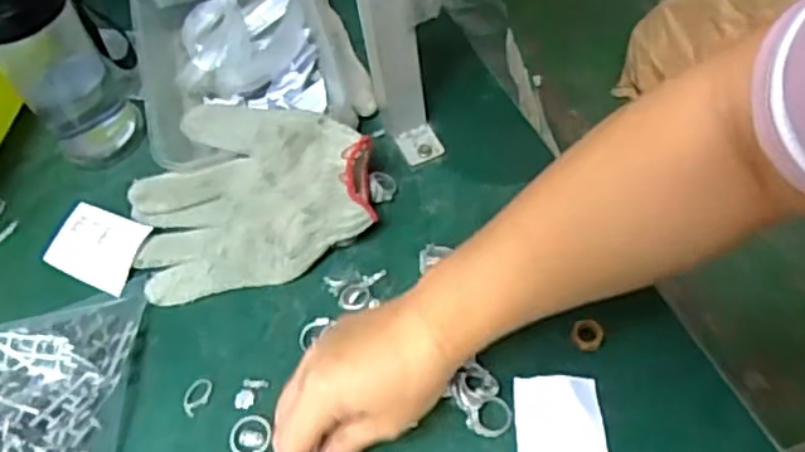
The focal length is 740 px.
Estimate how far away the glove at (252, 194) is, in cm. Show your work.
Opposite edges: (130, 208), (375, 210)
Real size ≈ 17.5 cm
Size in pixels = √((375 − 130)² + (210 − 208)²) = 245 px
Distance from the camera = focal length × real size / size in pixels = 740 × 17.5 / 245 = 52.9 cm
